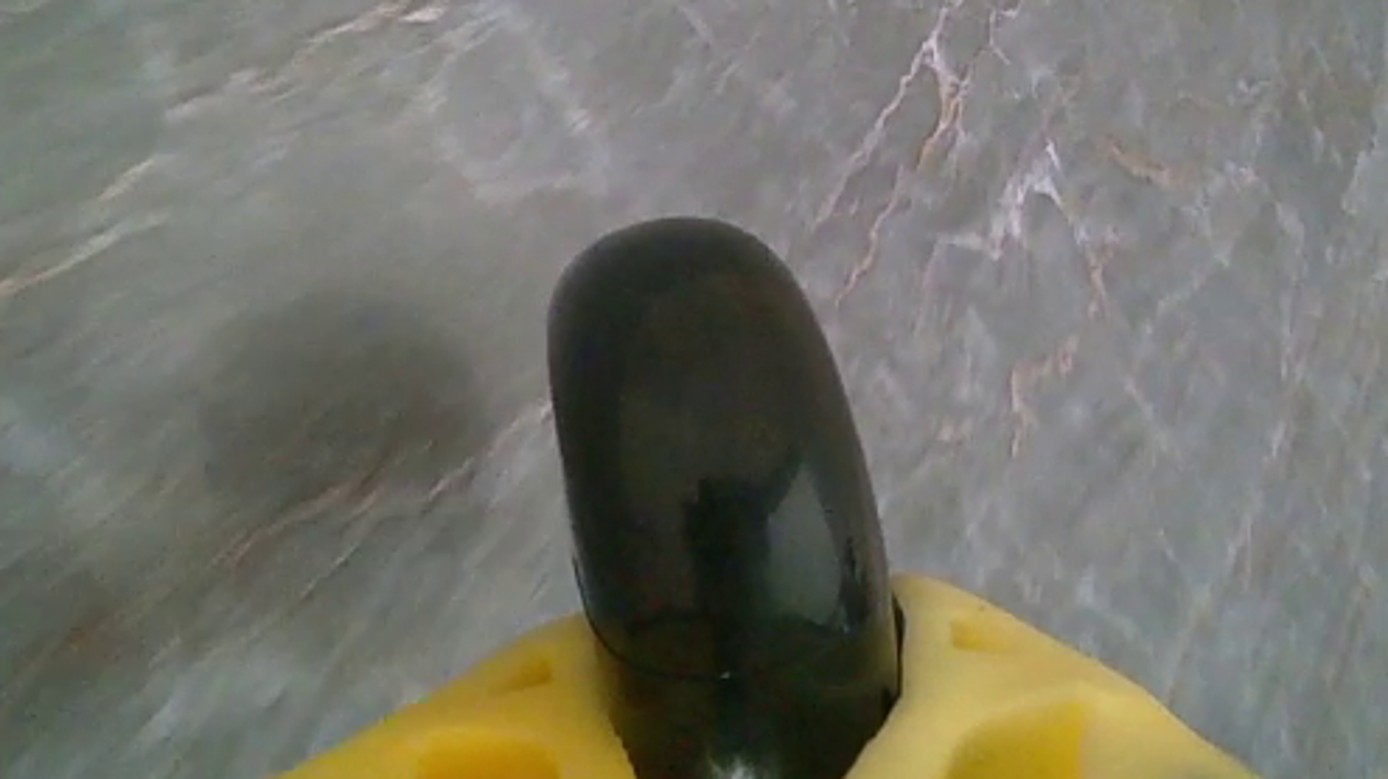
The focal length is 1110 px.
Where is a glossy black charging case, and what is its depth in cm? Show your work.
Location: (702, 480)
Opposite edges: (575, 573), (877, 506)
Apparent size = √((877 - 575)² + (573 - 506)²) = 309 px
Actual size ≈ 2.1 cm
Depth = focal length × actual size / apparent size = 1110 × 2.1 / 309 = 7.5 cm
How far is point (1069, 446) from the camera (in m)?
0.192
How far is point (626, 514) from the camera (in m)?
0.070
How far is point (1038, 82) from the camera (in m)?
0.196
